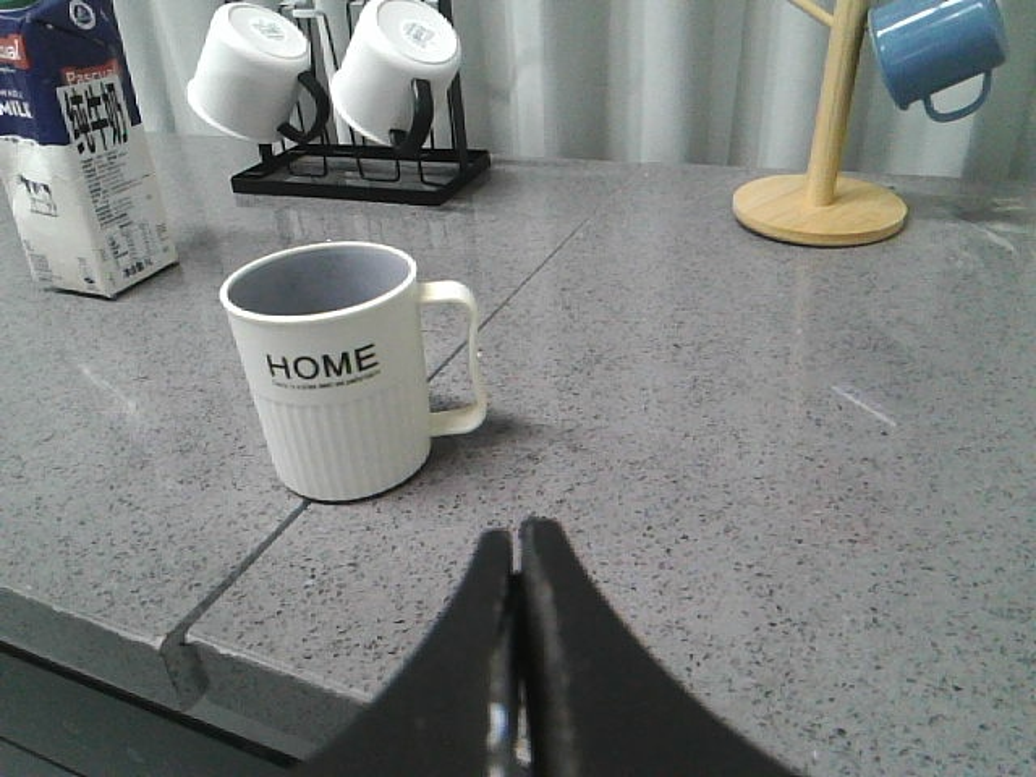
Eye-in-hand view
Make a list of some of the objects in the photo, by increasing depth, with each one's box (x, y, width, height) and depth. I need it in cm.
1. white mug: [220, 241, 267, 261]; 31.7 cm
2. blue mug: [869, 0, 138, 121]; 52.2 cm
3. milk carton: [0, 0, 176, 298]; 52.7 cm
4. wooden mug stand: [733, 0, 173, 246]; 61.3 cm
5. white mug: [330, 0, 131, 157]; 61.8 cm
6. white mug: [186, 2, 144, 142]; 67.2 cm
7. black metal dish rack: [231, 0, 259, 206]; 78.6 cm

